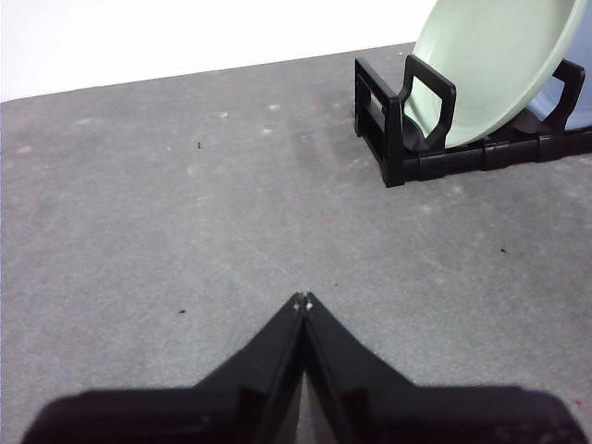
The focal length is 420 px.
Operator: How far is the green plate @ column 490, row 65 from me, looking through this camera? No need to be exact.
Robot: Its depth is about 367 millimeters.
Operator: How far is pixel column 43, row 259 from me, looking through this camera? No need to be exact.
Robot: Its depth is about 325 millimeters.
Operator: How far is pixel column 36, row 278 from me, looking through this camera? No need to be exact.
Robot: Its depth is about 307 millimeters.
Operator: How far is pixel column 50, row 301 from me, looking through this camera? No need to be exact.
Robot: Its depth is about 288 millimeters.
